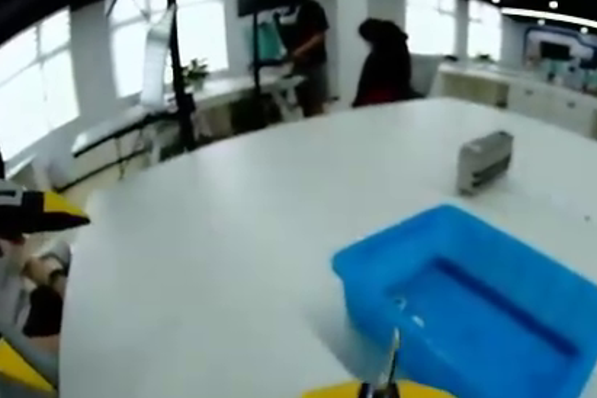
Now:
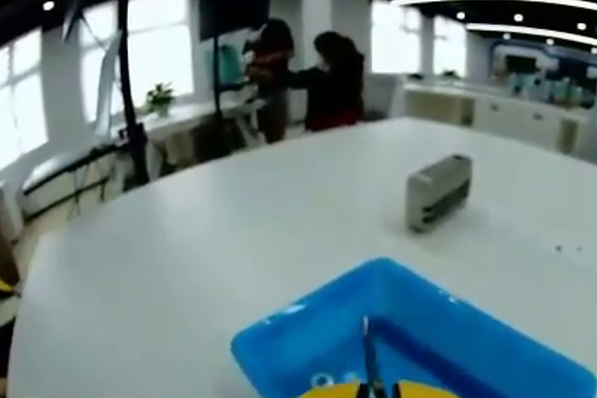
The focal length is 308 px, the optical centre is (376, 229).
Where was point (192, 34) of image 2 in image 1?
[227, 11]
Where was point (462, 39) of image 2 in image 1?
[497, 23]
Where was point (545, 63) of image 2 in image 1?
[579, 51]
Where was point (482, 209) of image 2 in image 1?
[522, 181]
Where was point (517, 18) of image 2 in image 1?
[552, 5]
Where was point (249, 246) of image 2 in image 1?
[315, 199]
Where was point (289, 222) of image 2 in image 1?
[350, 182]
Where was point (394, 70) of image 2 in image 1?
[429, 51]
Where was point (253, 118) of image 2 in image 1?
[290, 94]
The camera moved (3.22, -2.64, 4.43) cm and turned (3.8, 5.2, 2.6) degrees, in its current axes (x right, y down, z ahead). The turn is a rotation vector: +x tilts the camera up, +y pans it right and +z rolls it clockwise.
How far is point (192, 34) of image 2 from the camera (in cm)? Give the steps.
Match in image 1: (227, 11)
Lens distortion: too large to triangulate
Depth ≈ 289.5 cm
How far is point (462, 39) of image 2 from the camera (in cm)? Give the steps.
Match in image 1: (497, 23)
Lens distortion: too large to triangulate
Depth ≈ 503.3 cm
